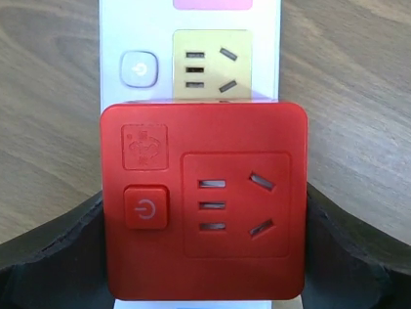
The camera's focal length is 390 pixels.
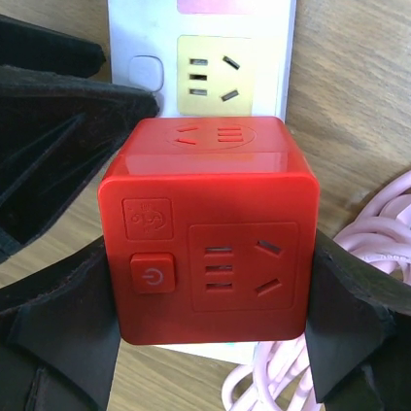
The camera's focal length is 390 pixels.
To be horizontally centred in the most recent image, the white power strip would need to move left.
